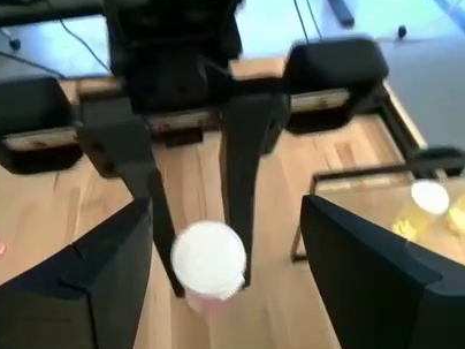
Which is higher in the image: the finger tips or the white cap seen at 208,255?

The finger tips.

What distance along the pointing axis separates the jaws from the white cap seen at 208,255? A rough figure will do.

~0.01 m.

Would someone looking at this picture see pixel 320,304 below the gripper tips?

Yes.

